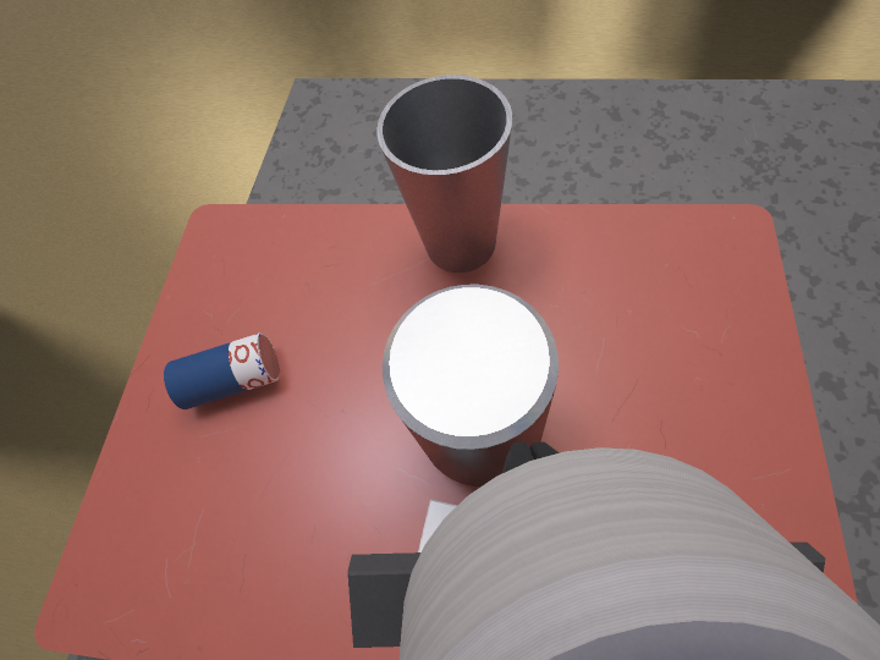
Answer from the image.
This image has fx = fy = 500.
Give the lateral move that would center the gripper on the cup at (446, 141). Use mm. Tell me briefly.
Approximately 23 millimeters to the left.
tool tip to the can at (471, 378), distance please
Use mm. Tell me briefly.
52 millimeters from the fingertips.
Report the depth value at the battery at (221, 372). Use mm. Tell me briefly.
Approximately 307 millimeters.
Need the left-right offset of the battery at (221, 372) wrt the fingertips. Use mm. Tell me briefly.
Around 161 millimeters to the left.
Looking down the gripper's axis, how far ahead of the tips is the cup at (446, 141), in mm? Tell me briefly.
Around 187 millimeters forward.
